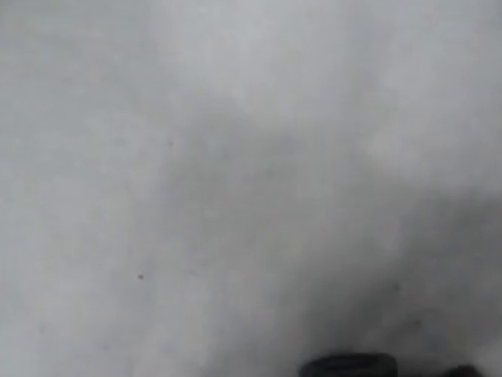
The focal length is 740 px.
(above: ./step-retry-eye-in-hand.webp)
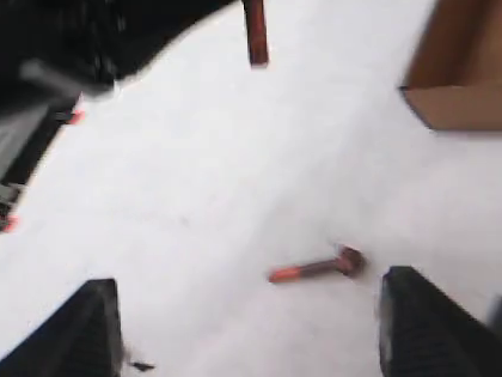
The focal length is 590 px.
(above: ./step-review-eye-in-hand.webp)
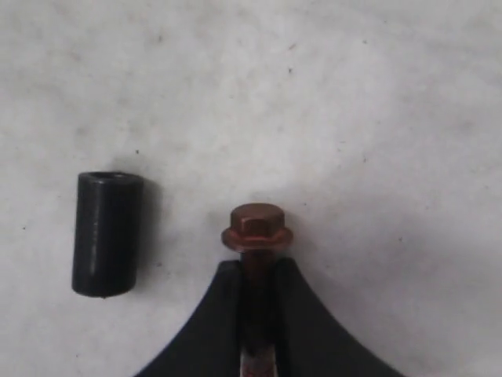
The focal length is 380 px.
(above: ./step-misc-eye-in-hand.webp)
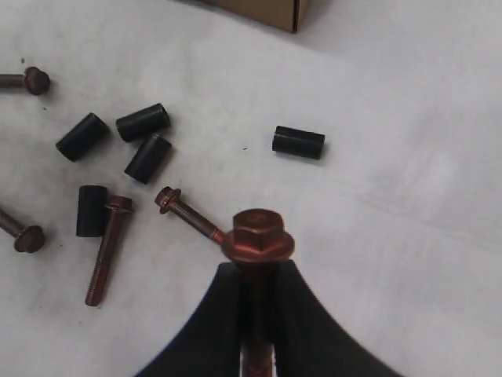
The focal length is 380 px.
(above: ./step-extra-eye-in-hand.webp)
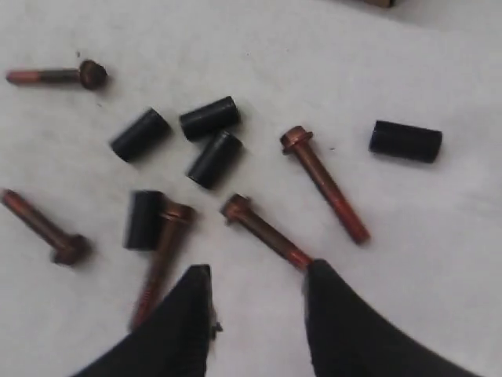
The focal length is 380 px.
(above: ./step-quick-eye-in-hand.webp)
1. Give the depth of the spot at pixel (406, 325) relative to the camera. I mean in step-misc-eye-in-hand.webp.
Estimated at 117 mm.
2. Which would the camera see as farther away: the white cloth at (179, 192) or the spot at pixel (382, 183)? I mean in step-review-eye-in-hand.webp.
It would be the white cloth at (179, 192).
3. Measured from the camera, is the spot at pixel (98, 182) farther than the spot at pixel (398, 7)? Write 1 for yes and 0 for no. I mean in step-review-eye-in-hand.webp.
1
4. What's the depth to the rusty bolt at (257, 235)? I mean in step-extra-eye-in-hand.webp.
About 96 mm from the camera.
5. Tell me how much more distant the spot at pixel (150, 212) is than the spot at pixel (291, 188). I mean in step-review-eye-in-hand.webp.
Close to 100 mm.
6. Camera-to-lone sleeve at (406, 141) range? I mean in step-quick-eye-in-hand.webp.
I'd say 193 mm.
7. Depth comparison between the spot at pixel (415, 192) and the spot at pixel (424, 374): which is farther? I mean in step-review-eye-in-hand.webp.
Probably the spot at pixel (415, 192).
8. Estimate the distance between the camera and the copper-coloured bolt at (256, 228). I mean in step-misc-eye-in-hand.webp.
Its depth is about 100 mm.
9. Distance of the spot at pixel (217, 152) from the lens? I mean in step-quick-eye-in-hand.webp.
Roughly 207 mm from the viewpoint.
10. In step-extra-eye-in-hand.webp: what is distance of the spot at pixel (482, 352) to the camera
The camera is 233 mm from the spot at pixel (482, 352).
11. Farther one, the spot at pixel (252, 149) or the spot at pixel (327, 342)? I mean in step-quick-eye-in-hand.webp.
It's the spot at pixel (252, 149).
